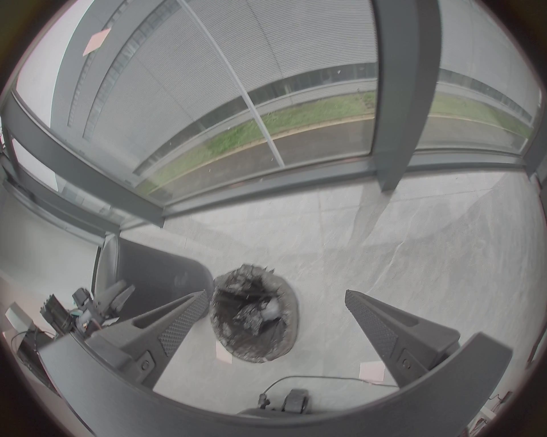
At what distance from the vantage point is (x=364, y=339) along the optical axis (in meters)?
0.358

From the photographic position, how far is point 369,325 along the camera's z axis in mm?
61

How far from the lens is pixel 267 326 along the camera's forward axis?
1.330 ft
